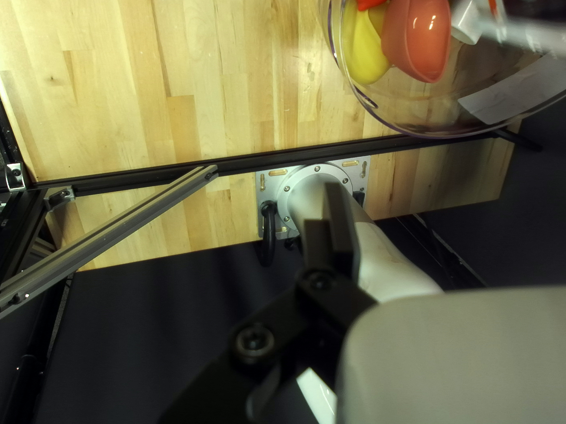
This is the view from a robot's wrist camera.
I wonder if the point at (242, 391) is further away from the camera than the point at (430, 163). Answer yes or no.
No
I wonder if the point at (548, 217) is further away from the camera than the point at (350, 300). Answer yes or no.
Yes
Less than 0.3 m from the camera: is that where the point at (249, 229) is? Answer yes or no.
No
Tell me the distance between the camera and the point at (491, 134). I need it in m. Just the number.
0.699
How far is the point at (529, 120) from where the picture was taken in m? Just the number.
0.710
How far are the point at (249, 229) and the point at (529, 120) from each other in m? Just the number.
0.512
